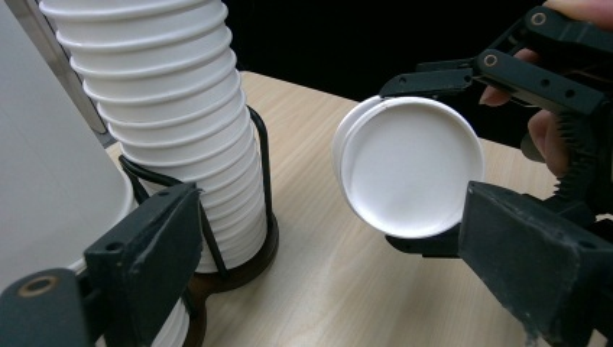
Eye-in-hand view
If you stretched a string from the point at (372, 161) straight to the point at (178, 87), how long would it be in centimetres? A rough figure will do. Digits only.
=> 10
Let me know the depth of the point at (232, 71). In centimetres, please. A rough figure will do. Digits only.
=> 19
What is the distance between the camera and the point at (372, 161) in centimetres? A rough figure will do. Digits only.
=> 14
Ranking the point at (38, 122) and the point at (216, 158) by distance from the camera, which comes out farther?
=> point at (216, 158)
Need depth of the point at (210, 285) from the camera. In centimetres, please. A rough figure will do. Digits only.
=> 26
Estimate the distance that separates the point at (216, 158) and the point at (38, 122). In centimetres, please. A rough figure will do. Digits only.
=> 9
